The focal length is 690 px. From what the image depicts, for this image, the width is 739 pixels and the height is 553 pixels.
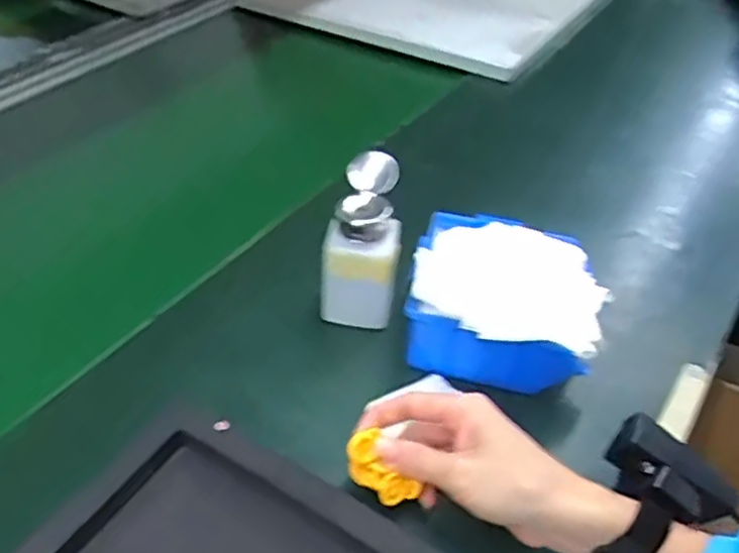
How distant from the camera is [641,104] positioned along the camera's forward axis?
85.9 cm

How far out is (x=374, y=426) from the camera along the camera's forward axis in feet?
1.42

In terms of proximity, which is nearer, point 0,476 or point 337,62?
point 0,476

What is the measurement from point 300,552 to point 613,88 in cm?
70.4

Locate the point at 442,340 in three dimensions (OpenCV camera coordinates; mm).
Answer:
(52, 46, 492)

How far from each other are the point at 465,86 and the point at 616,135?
0.19 meters

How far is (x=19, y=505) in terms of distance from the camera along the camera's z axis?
0.45 meters

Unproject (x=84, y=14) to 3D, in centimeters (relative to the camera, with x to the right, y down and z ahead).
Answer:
(-41.9, -38.4, 100.8)

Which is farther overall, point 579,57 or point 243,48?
point 243,48

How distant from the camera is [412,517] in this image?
425 millimetres

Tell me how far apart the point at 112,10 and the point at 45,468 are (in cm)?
73.9

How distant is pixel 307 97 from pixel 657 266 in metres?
0.59

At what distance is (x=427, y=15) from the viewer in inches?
39.37

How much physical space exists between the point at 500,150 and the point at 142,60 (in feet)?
2.26

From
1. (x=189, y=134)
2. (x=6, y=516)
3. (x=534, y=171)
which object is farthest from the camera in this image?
(x=189, y=134)

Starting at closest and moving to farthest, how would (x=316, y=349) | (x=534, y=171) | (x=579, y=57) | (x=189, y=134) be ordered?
(x=316, y=349)
(x=534, y=171)
(x=579, y=57)
(x=189, y=134)

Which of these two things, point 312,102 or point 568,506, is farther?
point 312,102

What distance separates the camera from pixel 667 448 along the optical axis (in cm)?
39.8

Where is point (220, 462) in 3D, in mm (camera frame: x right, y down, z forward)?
(-94, 117, 431)

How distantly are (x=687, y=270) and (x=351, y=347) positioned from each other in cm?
32.8

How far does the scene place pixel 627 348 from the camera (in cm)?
55.9

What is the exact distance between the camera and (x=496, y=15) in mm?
936

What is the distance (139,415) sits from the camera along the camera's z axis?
0.47 metres
